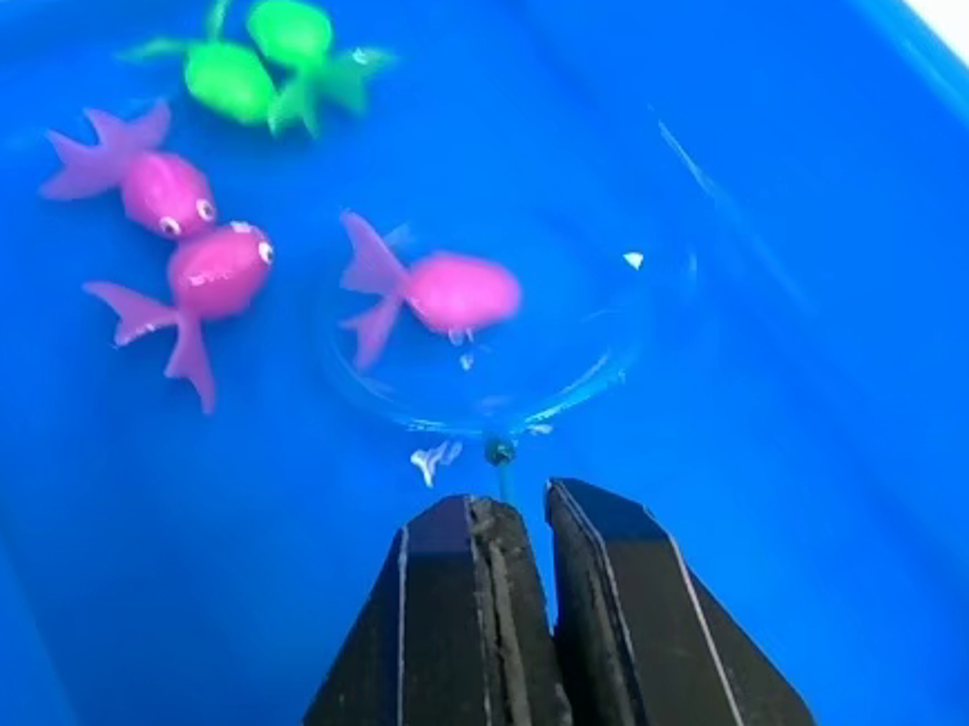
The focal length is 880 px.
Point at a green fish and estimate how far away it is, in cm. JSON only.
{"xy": [293, 34], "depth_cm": 19.8}
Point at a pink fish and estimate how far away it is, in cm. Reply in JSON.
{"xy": [168, 202], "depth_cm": 17.6}
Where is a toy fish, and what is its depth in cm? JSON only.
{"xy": [219, 269], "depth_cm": 17.1}
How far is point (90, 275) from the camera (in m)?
0.179
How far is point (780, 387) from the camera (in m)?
0.189
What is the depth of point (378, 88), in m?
0.205
